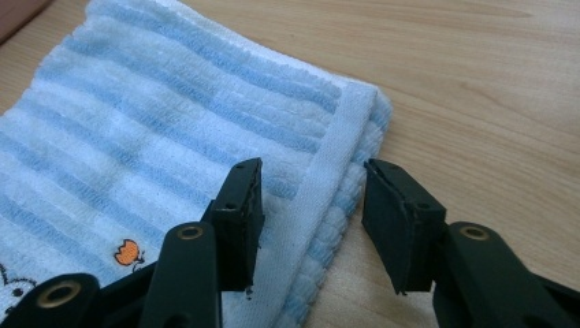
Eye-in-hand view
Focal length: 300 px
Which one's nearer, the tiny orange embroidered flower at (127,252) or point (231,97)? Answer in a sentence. The tiny orange embroidered flower at (127,252) is nearer.
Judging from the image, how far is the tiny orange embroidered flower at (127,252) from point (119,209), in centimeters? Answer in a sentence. I'd say 2.6 centimetres.
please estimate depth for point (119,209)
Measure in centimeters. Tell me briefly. Roughly 11.0 centimetres from the viewpoint.
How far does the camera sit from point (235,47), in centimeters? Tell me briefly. Somewhere near 12.3 centimetres.
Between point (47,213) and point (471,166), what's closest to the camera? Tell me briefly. Point (47,213), I think.
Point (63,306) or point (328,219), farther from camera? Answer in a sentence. Point (328,219) is the more distant one.
